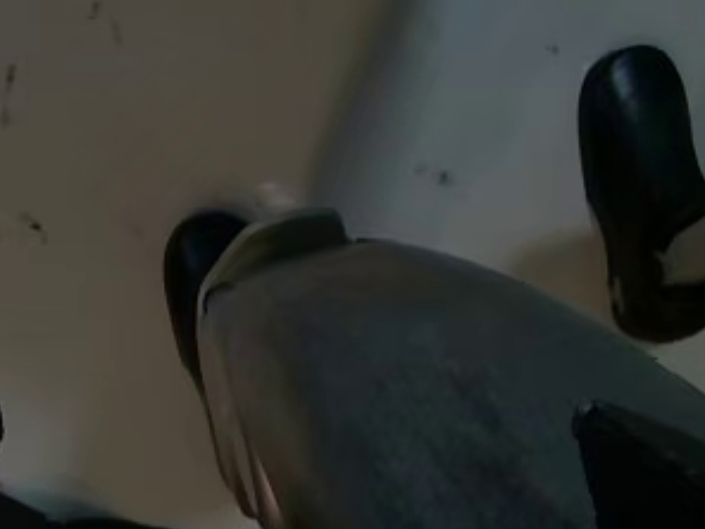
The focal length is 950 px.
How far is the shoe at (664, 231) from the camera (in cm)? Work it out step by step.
Real span ≈ 19.0 cm
Edge pixels: (624, 51), (687, 335)
Span in pixels = √((687 − 624)² + (335 − 51)²) = 291 px
Depth = focal length × real span / span in pixels = 950 × 19.0 / 291 = 62.0 cm
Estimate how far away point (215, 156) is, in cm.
60.5
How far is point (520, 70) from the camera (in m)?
0.607
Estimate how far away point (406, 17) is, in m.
0.595
